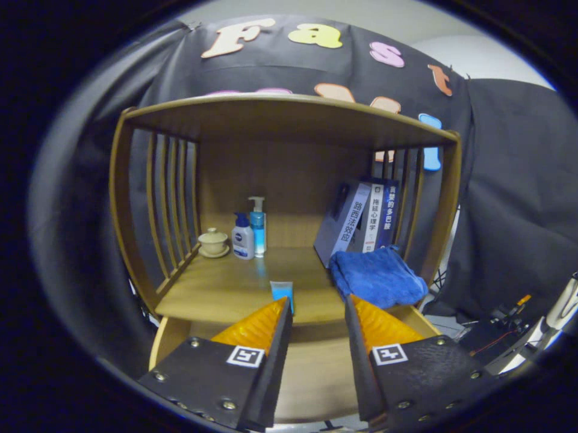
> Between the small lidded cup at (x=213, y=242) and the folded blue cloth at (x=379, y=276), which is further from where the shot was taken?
The small lidded cup.
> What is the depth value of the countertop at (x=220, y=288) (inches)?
14.7in.
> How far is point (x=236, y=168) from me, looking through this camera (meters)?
0.550m.
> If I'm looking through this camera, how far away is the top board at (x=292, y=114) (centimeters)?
28.2cm.
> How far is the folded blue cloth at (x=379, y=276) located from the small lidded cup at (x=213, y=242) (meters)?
0.408m.
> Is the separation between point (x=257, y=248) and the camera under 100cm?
Yes.
